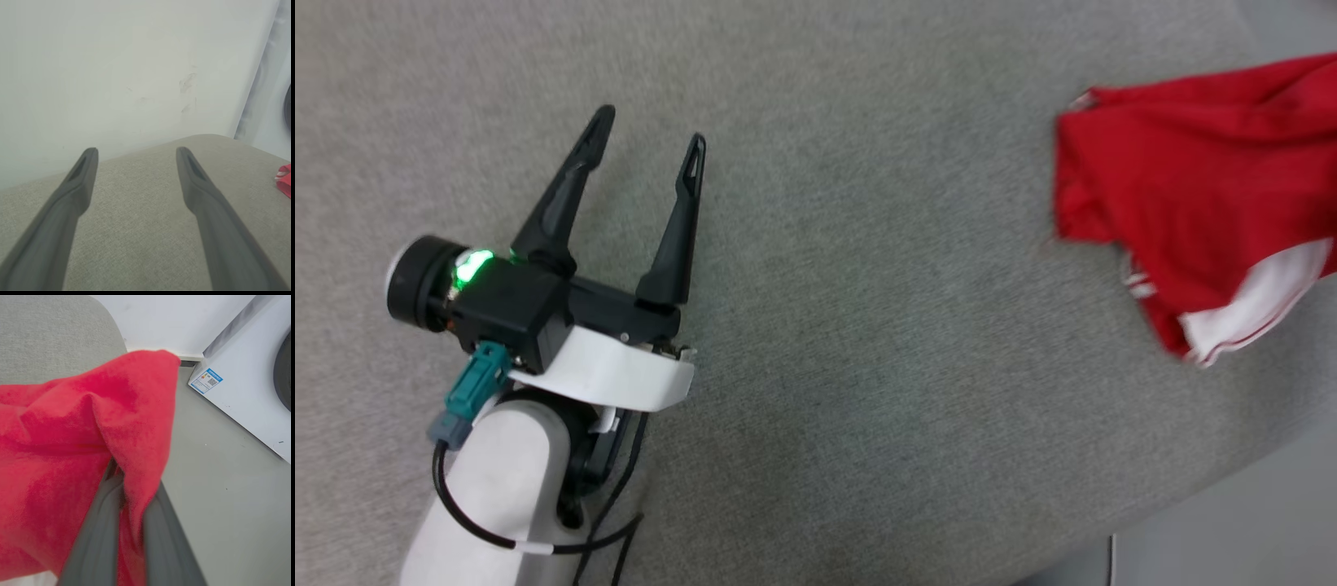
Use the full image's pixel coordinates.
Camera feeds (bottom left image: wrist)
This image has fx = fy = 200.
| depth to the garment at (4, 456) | 6 inches |
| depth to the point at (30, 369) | 9 inches |
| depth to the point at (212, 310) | 25 inches |
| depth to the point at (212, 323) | 27 inches |
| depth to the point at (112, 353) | 12 inches |
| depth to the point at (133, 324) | 24 inches |
